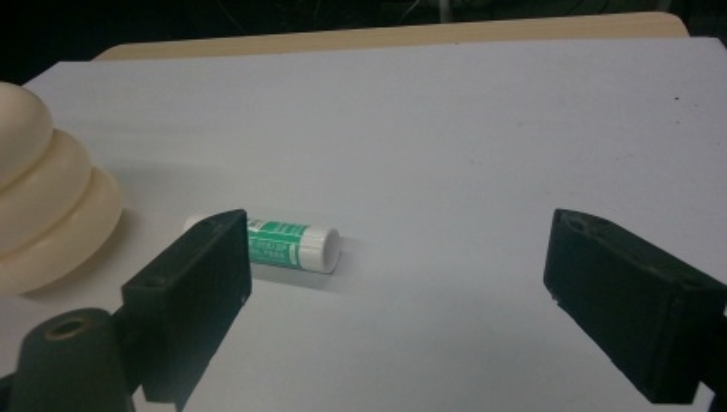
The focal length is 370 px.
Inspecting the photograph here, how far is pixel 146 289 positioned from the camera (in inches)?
2.43

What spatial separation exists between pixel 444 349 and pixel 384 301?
3.9 cm

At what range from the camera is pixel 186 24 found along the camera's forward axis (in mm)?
1501

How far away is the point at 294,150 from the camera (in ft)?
0.984

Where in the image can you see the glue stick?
(287, 242)

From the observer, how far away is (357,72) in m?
0.362

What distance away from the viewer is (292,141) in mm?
307

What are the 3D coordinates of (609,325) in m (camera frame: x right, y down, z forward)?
(0.050, 0.025, 0.076)

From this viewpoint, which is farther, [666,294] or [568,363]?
[568,363]

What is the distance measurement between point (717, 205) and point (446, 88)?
0.634 ft

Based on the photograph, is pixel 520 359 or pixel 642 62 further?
pixel 642 62

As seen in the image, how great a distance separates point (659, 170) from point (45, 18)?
51.43 inches

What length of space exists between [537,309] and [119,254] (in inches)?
10.48

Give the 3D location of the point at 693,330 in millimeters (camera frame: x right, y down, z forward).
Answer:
(55, 21, 61)

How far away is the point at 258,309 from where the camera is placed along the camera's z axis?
8.17 inches

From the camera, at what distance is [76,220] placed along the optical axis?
0.208 m

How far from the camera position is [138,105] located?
413mm

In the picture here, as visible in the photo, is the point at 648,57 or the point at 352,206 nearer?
the point at 352,206
